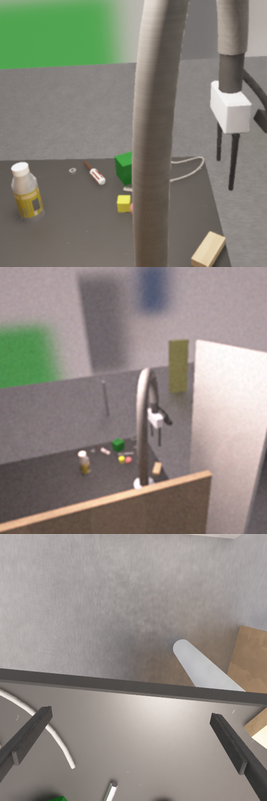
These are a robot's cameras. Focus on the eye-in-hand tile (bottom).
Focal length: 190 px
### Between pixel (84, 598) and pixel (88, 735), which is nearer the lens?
Pixel (88, 735)

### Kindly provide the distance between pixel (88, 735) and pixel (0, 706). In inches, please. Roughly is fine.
4 inches

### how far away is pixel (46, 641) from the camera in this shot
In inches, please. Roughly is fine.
37 inches

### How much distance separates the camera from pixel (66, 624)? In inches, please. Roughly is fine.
36 inches

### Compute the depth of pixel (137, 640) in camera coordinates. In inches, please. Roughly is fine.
37 inches

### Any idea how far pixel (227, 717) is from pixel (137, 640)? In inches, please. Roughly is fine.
30 inches

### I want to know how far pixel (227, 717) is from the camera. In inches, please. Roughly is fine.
7 inches

